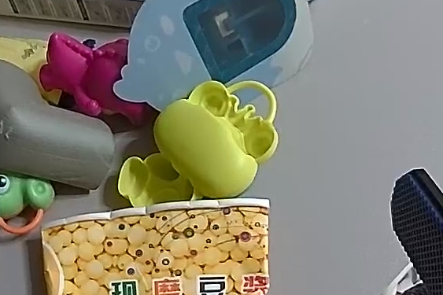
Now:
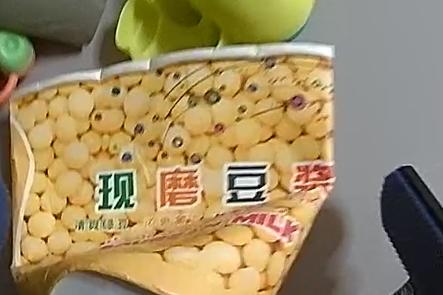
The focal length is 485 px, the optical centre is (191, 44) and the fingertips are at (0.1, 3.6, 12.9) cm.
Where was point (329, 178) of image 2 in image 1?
[265, 284]
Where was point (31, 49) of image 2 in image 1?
[53, 191]
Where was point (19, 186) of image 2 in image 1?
[54, 289]
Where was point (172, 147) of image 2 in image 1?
[162, 265]
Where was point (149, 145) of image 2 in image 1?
[146, 263]
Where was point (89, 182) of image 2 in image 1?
[104, 287]
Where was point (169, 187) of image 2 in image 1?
[161, 291]
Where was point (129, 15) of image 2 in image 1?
[127, 171]
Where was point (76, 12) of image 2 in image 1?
[90, 170]
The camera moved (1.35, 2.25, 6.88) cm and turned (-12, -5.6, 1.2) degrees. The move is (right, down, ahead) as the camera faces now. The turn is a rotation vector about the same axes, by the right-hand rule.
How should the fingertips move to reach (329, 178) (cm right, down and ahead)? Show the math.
Match in image 1: (265, 284)
Lens distortion: too large to triangulate
Estimated depth ≈ 11.9 cm
Right of the camera ≈ 3.6 cm
Down from the camera ≈ 3.5 cm
Offset = (right, down, depth) - fingertips = (3.6, 3.5, 11.9) - (0.1, 3.6, 12.9) = (3.5, -0.1, -1.0) cm
Between the fingers? maybe
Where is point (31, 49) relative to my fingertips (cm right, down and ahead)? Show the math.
Match in image 1: (53, 191)
Lens distortion: noticeable, but triangulation still works here
Corrected for the turn = (53, 191) rotated by (12, 5.6, -1.2) degrees = (109, 85)
Disparity in x = 109 - 31 = 78 px
Pixels from centre = 109 - 191 = -82 px
Depth = (focal length · move right - pixels from centre · move ahead) / disparity = (485 · 1.35 - (-82) · 6.88) / 78 = (654.75 - (-564.16)) / 78 = 1218.91 / 78 = 15.6 cm
Right of the camera ≈ -5.4 cm
Down from the camera ≈ 0.2 cm
Offset = (right, down, depth) - fingertips = (-5.4, 0.2, 15.6) - (0.1, 3.6, 12.9) = (-5.5, -3.4, 2.7) cm
Between the fingers? no
